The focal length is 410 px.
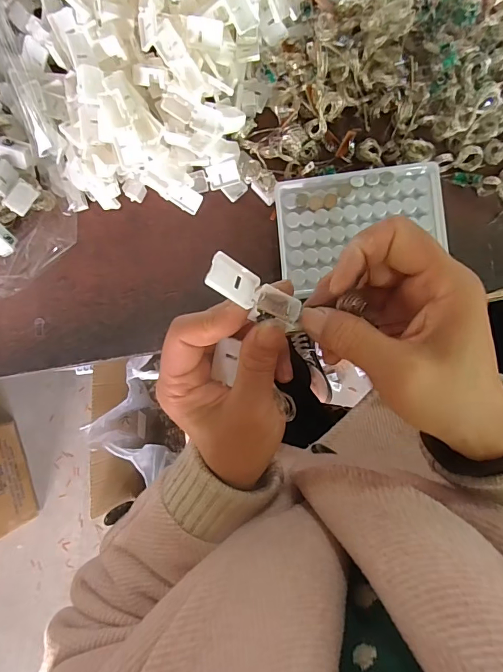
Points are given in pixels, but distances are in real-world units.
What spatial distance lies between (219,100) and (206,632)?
0.387 m

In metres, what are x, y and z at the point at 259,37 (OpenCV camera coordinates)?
(0.007, -0.252, 0.343)

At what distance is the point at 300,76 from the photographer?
0.338 m

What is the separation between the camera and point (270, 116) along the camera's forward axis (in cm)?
35.8

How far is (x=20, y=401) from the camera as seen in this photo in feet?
3.741

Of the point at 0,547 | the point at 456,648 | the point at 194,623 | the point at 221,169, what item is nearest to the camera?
the point at 456,648

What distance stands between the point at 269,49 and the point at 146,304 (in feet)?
0.799

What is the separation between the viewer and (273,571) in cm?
22.0

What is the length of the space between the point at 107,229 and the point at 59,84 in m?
0.127

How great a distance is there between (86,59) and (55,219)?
0.134m

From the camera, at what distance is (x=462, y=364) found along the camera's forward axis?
184mm

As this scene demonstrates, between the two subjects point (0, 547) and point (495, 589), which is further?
point (0, 547)

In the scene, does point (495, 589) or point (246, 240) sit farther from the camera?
point (246, 240)

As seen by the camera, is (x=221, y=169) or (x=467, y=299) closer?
(x=467, y=299)

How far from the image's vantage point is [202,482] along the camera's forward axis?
25.6 centimetres

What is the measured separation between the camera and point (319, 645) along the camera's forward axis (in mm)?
183

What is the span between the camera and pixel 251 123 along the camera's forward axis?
0.344 metres

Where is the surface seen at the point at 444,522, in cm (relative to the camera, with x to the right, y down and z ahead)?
(9.6, 9.2, 20.1)

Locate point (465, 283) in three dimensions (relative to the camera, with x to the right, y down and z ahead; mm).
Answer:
(96, -24, 181)

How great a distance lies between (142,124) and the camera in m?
0.337

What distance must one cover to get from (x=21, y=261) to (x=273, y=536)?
12.01 inches

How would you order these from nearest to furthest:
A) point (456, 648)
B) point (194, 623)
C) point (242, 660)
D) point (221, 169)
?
point (456, 648) → point (242, 660) → point (194, 623) → point (221, 169)

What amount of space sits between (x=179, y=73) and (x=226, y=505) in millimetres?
321
